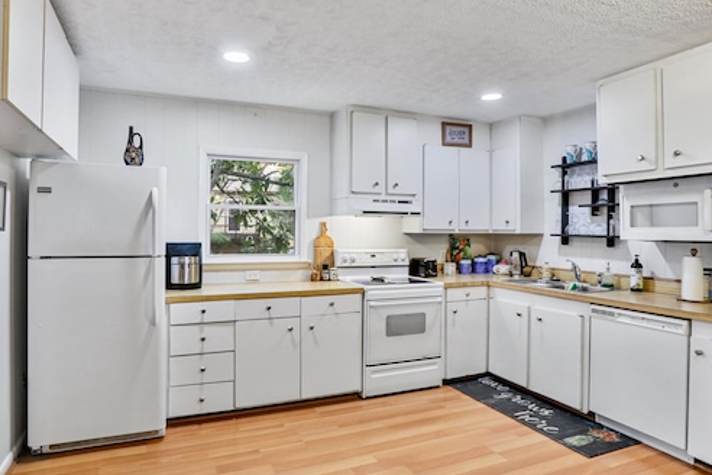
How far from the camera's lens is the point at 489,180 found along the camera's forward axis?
14.9ft

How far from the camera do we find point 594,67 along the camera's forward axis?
2981mm

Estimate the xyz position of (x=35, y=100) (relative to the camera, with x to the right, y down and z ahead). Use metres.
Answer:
(-1.34, -0.57, 1.76)

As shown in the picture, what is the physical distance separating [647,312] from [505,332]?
1224 mm

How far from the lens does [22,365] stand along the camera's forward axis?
254cm

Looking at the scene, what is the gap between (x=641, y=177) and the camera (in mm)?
2997

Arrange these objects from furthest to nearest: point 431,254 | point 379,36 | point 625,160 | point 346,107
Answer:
point 431,254 > point 346,107 > point 625,160 > point 379,36

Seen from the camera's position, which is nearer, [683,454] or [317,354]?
[683,454]

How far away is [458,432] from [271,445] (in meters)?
1.23

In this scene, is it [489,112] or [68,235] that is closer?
[68,235]

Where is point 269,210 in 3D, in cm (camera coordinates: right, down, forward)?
(-79, -25, 398)

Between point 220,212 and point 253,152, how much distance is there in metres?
0.60

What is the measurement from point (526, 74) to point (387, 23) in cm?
128

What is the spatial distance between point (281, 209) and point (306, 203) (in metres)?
0.23

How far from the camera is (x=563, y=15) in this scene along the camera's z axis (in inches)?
88.9

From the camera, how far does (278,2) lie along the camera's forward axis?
2.07 meters

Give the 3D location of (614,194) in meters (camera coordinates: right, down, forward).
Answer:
(2.08, -0.35, 3.69)

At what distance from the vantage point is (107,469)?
240 centimetres

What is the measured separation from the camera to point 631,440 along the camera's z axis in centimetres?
292

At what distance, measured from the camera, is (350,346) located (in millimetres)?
3502

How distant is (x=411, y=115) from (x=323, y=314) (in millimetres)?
2046

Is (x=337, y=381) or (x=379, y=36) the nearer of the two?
(x=379, y=36)

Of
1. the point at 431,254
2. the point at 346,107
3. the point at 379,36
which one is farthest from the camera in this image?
the point at 431,254
